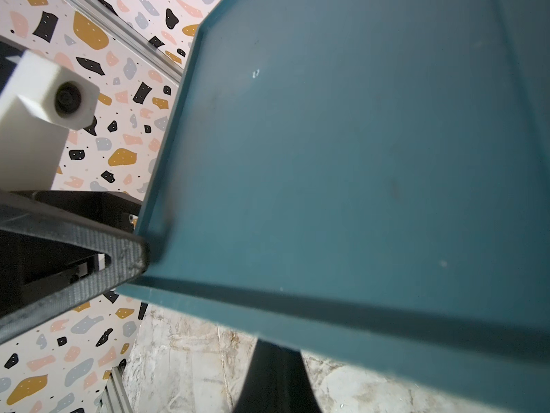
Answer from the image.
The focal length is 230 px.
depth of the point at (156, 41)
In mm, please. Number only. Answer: 550
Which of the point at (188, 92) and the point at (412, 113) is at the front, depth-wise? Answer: point at (412, 113)
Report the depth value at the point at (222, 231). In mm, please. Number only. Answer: 89
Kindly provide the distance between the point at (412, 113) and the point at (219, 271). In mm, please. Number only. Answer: 72
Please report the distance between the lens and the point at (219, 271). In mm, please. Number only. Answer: 82
